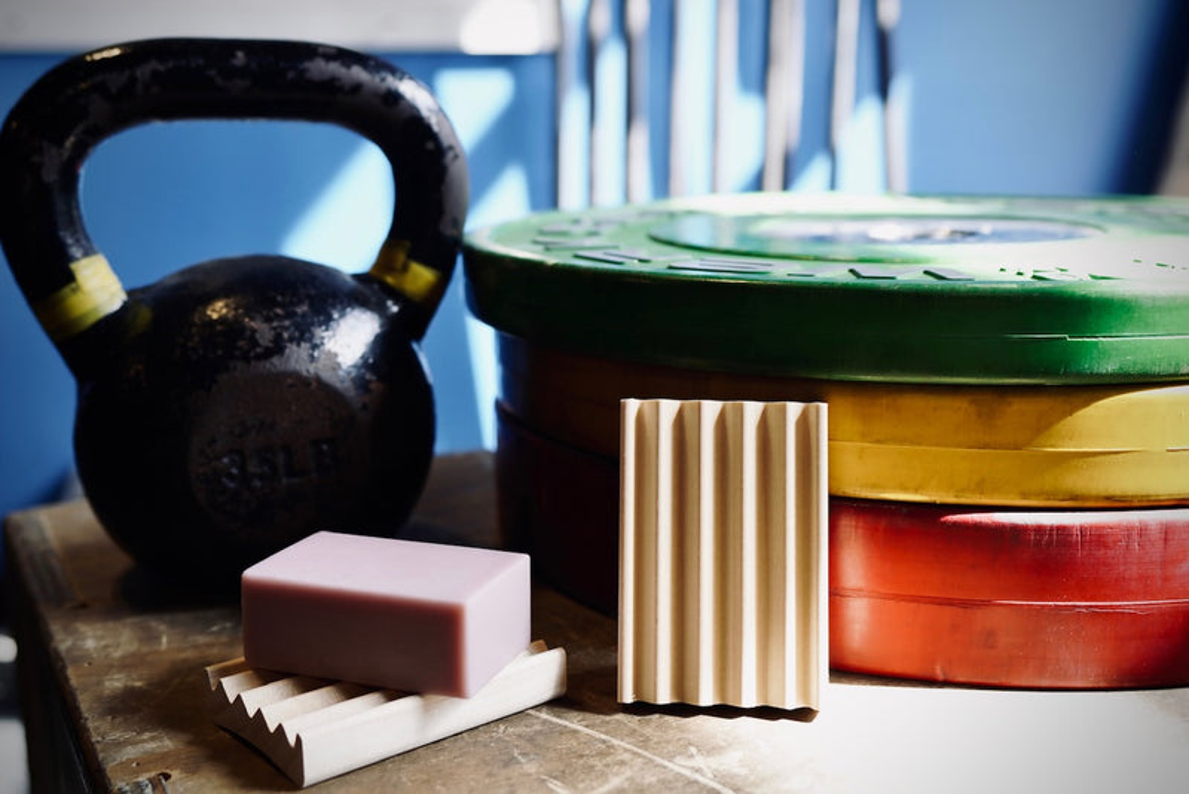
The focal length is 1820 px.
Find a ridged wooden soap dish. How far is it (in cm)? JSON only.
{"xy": [364, 712], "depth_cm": 61.8}
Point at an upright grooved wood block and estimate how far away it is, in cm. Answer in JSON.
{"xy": [723, 552], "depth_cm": 66.0}
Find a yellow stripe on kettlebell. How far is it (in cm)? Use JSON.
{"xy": [81, 299], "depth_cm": 74.4}
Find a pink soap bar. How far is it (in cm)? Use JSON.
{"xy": [387, 613], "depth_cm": 62.5}
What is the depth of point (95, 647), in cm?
72.9
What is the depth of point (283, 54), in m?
0.759
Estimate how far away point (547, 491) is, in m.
0.761
